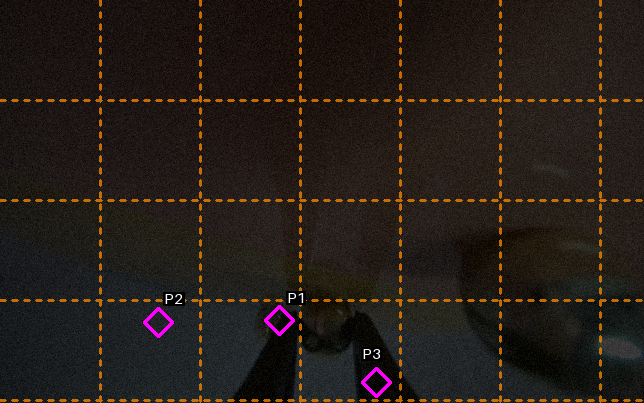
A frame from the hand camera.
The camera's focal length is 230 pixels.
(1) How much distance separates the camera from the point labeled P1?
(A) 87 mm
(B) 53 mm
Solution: A
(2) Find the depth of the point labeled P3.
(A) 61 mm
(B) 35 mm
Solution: A
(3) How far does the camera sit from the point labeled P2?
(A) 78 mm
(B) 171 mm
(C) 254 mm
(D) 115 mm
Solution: B
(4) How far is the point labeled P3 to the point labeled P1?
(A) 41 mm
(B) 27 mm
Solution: A
